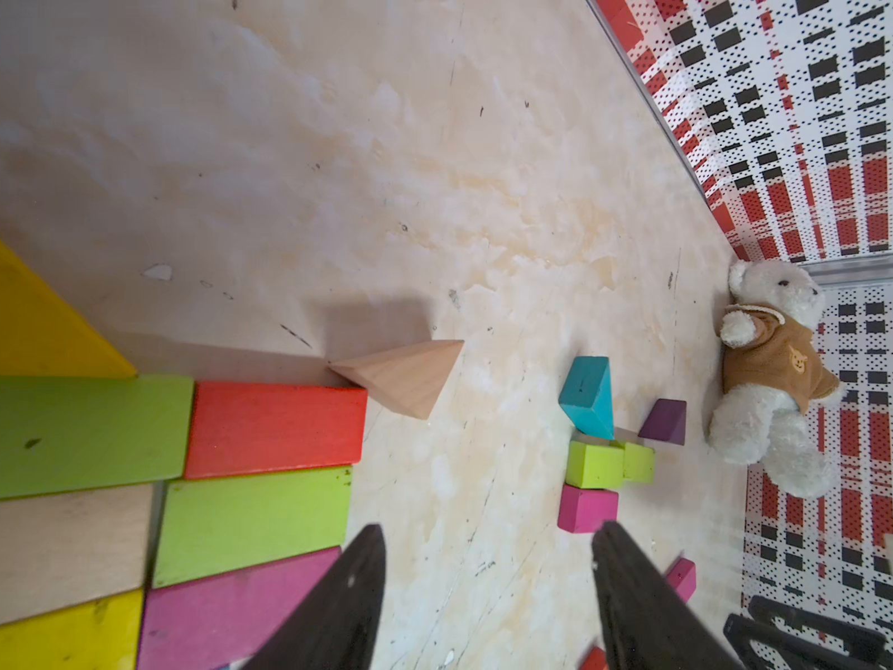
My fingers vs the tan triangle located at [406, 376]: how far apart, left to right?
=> Roughly 3.5 cm to the left.
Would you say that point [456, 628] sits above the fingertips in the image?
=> No.
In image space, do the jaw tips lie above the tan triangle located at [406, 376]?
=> No.
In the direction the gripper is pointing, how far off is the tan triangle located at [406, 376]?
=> 7.2 cm or so.
